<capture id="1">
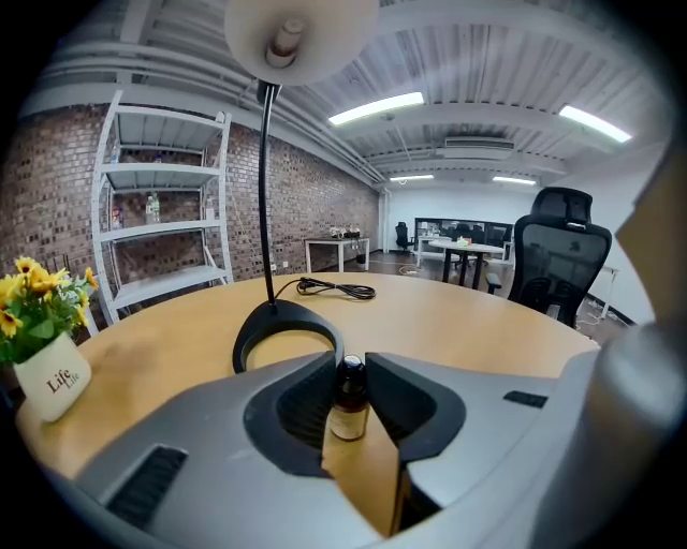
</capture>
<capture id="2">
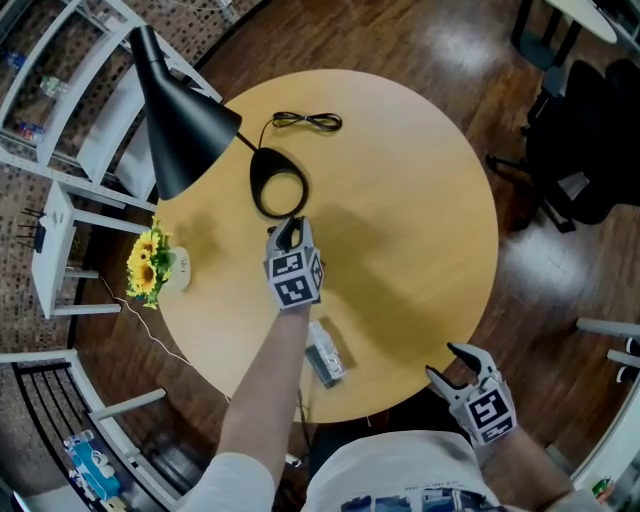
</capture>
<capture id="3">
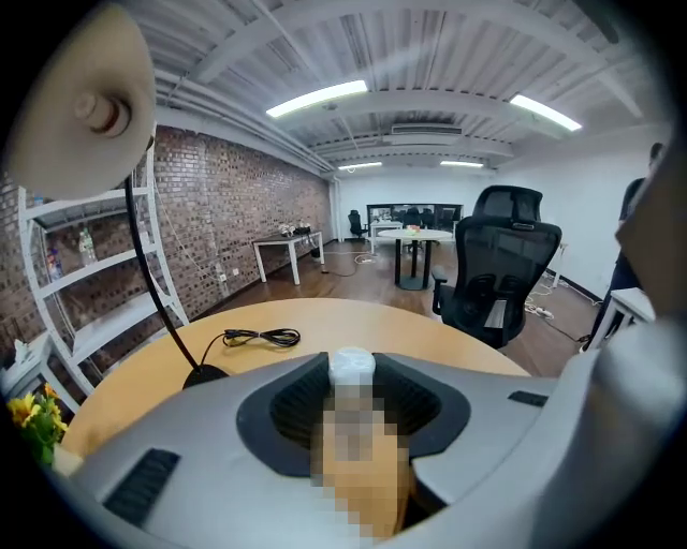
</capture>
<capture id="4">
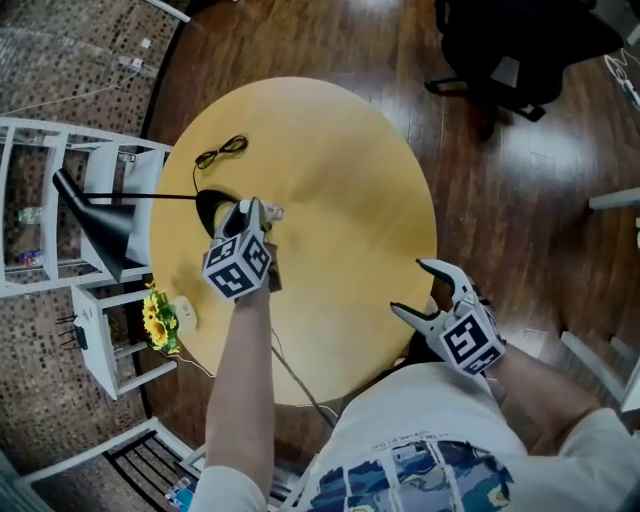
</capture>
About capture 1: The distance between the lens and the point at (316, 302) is 0.35 metres.
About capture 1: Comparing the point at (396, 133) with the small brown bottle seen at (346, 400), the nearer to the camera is the small brown bottle seen at (346, 400).
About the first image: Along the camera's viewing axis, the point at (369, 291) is 0.39 metres out.
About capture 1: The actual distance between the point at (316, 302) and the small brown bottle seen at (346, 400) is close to 0.27 metres.
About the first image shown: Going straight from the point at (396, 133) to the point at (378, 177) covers 1.83 metres.
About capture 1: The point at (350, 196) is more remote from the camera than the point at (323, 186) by 0.93 metres.
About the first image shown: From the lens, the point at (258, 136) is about 1.74 metres away.
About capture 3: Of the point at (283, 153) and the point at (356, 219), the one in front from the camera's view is the point at (283, 153).
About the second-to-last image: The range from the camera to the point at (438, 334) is 0.34 metres.
